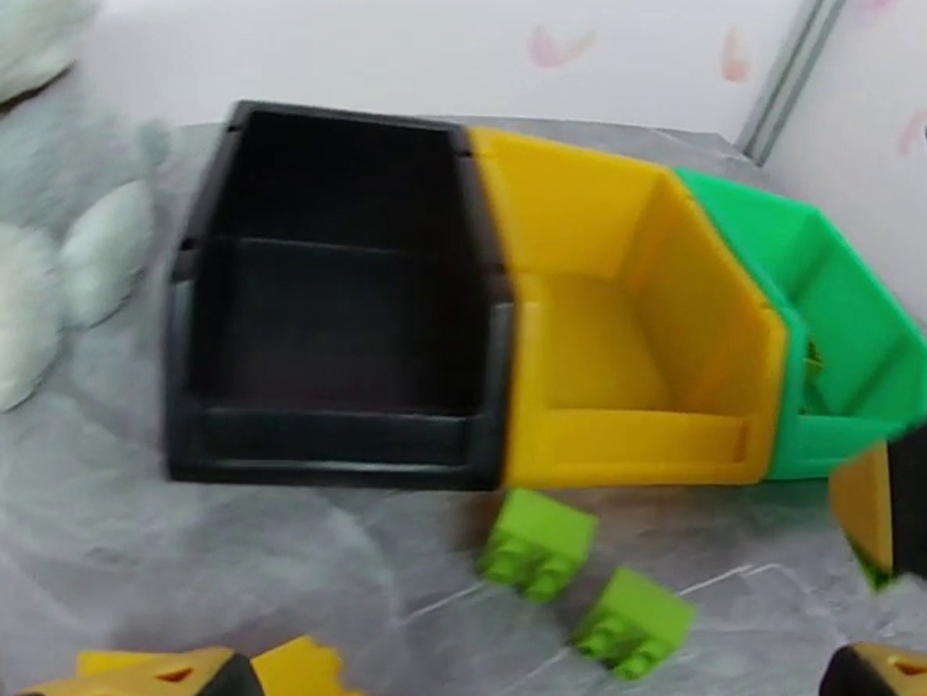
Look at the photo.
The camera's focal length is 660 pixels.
Horizontal side of the black bin near (329, 431) where the fingertips appear: right
For the plush near (29, 189) versus the green bin near (863, 344) in the camera frame, the vertical direction is up.
To place the green bin near (863, 344) at the black bin near (329, 431), the robot would have to move it horizontally to the left in the image.
Horizontally in the image, the black bin near (329, 431) is, relative to the plush near (29, 189), to the right.
In image terms, the vertical direction the plush near (29, 189) must move to reach the yellow bin near (627, 446) is down.
From the camera's view, relative to the plush near (29, 189), the yellow bin near (627, 446) is on the right.
In distance from the camera, the green bin near (863, 344) compared with the plush near (29, 189) is farther.
